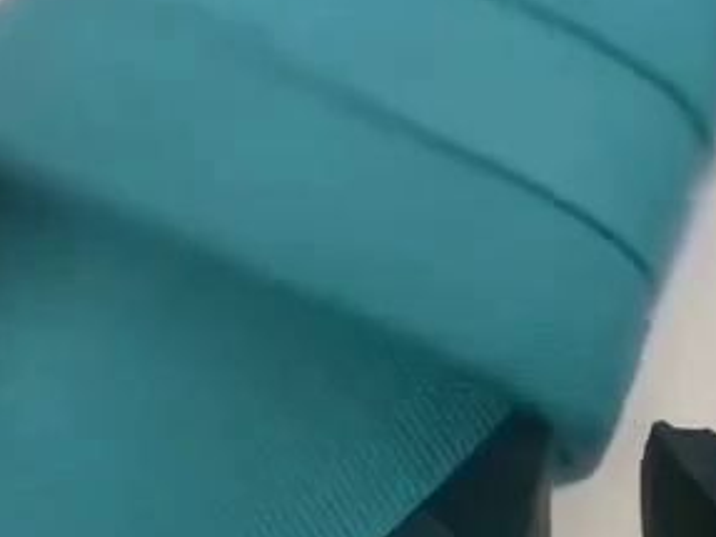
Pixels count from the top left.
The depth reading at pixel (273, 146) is 12 centimeters.
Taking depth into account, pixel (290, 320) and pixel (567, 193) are 5 centimeters apart.
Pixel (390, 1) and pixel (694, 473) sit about 9 centimeters from each other.
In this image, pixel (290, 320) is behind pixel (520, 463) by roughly 4 centimeters.
